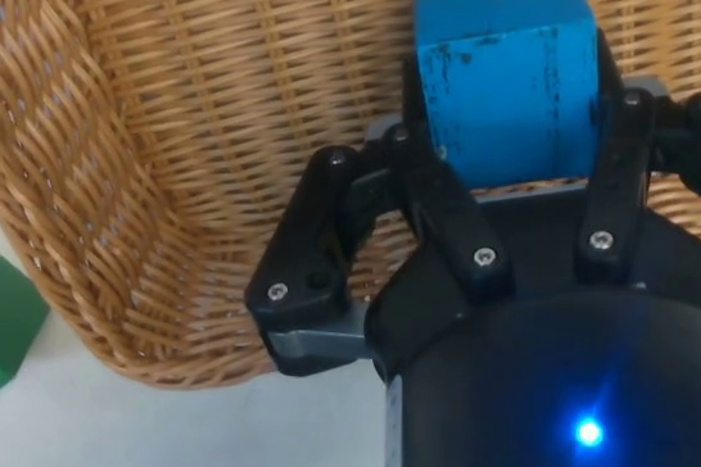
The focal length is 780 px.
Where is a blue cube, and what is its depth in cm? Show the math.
Pixel: (506, 40)
Edge pixels: (422, 87), (595, 66)
Size in pixels = sqrt((595 - 422)^2 + (87 - 66)^2) = 174 px
Actual size ≈ 4.3 cm
Depth = focal length * actual size / size in pixels = 780 * 4.3 / 174 = 19.3 cm
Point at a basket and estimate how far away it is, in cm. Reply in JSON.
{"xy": [207, 19], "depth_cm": 27.3}
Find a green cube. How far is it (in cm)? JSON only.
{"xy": [23, 309], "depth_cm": 32.5}
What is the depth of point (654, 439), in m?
0.101
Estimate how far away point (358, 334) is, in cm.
14.9
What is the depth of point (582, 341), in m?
0.115
